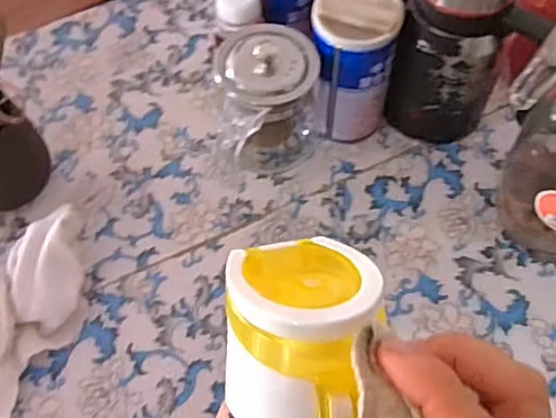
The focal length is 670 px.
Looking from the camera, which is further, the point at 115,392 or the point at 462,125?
the point at 462,125

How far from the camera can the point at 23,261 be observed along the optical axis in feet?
1.58

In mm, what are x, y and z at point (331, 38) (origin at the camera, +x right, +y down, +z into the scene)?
(39, -124, 494)

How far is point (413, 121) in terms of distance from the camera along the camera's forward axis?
578mm

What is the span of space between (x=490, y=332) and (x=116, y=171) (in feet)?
1.08

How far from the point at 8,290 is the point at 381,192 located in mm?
303

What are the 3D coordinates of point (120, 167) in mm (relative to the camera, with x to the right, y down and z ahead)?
(-135, -35, 573)

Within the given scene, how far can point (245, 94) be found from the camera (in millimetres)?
500

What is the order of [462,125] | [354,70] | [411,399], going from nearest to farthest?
[411,399] < [354,70] < [462,125]

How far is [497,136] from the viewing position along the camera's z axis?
23.18 inches

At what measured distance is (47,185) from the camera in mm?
560

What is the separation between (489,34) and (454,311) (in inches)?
8.14

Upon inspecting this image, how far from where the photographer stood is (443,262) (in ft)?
1.73

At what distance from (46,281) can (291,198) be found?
0.20 m

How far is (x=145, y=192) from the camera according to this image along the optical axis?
562 millimetres

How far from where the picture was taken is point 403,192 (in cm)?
56.0

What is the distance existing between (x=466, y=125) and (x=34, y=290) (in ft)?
1.24

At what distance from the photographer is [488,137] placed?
0.59 metres

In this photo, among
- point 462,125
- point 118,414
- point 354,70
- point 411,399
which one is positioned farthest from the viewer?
point 462,125

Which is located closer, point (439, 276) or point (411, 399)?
point (411, 399)

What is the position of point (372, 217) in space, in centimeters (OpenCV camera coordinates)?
(7.7, 0.7, 54.8)

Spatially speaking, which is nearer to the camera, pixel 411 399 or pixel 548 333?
pixel 411 399

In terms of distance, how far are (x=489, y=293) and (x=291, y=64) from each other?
9.02 inches
